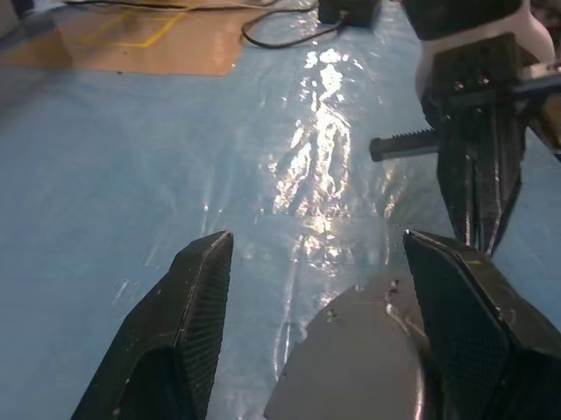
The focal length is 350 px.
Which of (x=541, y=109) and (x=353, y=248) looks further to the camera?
(x=353, y=248)

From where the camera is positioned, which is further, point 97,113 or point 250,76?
point 250,76

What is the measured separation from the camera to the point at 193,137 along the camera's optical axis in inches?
13.06

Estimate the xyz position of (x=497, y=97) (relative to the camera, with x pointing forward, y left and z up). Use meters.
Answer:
(0.150, -0.095, 0.052)

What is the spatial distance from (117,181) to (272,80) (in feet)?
0.75

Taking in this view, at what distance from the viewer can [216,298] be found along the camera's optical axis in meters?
0.08

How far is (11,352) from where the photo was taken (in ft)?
0.60

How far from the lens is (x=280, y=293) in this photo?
0.21 meters

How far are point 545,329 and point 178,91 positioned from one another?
1.380ft

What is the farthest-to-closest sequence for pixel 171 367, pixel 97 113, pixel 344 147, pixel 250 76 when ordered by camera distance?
pixel 250 76, pixel 97 113, pixel 344 147, pixel 171 367

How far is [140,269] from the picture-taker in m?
0.22

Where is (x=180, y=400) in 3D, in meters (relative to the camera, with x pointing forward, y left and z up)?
(0.065, 0.019, -0.035)

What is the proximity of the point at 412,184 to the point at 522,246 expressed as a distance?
0.09m

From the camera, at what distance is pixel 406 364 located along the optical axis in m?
0.09

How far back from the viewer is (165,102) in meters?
0.39

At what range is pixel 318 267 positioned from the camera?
0.724 feet

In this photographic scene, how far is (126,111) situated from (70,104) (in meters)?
0.08
